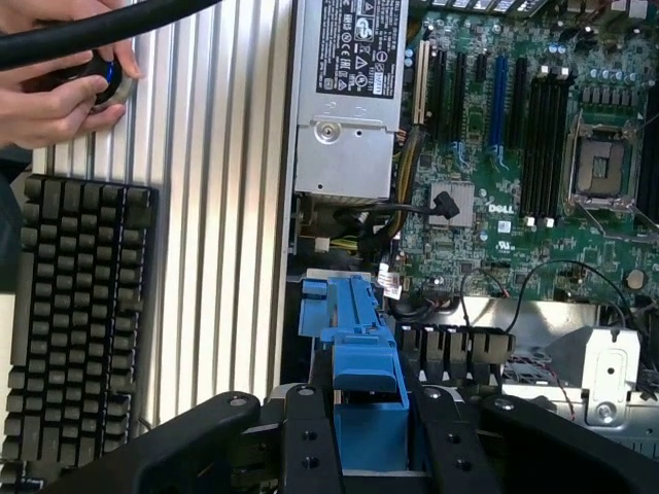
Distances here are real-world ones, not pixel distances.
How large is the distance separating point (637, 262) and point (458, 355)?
24.6 centimetres

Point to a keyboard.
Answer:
[72, 329]

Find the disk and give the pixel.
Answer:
[360, 351]

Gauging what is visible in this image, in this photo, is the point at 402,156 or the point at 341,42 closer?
the point at 341,42

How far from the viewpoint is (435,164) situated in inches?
16.39

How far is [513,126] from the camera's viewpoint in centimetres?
41.0

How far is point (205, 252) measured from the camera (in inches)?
17.14

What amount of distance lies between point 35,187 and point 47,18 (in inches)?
6.11

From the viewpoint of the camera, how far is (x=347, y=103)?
0.861ft

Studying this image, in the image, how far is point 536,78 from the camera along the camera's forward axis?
15.97 inches

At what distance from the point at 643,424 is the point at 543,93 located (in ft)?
1.07

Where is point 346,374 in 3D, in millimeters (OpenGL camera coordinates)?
(5, -34, -113)

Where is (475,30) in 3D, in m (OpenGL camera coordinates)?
(0.148, 0.225, -0.408)

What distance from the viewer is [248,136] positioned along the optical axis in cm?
42.8

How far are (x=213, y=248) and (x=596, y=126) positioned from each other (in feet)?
1.37

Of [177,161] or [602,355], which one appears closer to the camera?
[602,355]

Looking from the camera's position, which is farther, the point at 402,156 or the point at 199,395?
the point at 199,395

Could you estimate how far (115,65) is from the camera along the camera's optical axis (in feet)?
1.30

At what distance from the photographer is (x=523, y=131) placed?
1.365 feet
